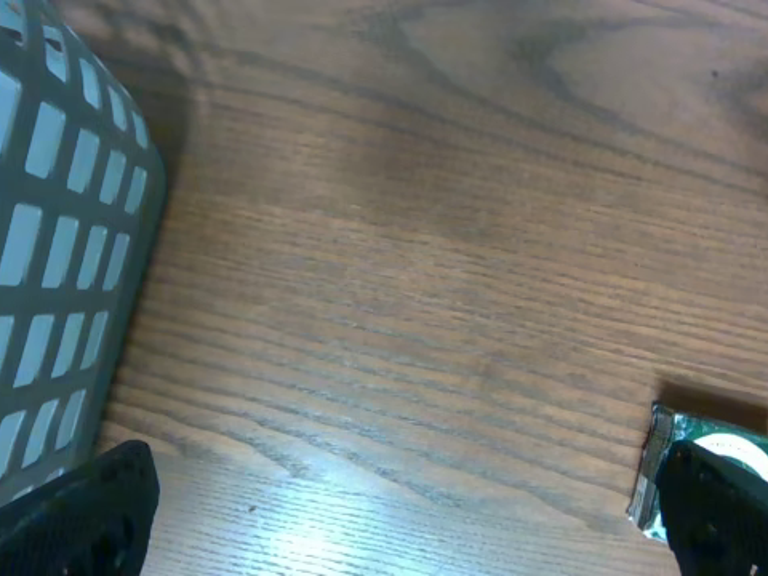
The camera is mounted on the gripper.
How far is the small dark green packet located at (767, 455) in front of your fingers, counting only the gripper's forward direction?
Roughly 11.7 centimetres ahead of the tips.
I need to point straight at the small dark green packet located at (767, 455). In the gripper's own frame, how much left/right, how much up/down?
Aligning the claw with the small dark green packet located at (767, 455) in the gripper frame takes 17.6 centimetres right and 10.8 centimetres down.
